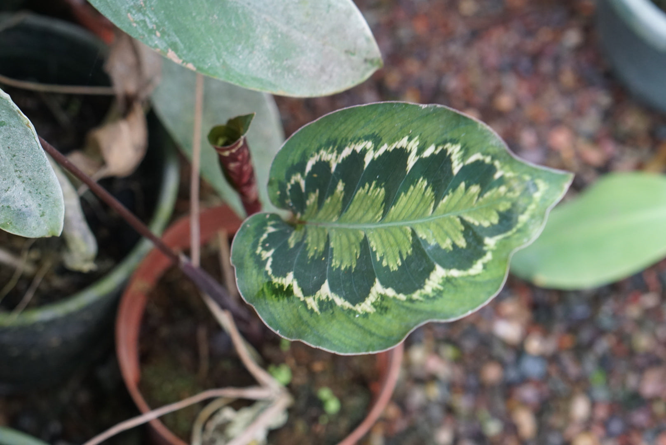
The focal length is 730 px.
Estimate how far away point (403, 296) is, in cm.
27.8
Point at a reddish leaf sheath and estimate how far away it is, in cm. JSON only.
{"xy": [236, 160], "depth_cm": 28.6}
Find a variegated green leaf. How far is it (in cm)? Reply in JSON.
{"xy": [389, 225], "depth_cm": 29.1}
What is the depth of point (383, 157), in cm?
28.5
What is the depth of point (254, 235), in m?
0.298
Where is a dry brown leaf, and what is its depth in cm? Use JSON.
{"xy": [122, 142], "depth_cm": 34.5}
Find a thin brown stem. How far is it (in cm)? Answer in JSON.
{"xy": [157, 242], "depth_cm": 31.4}
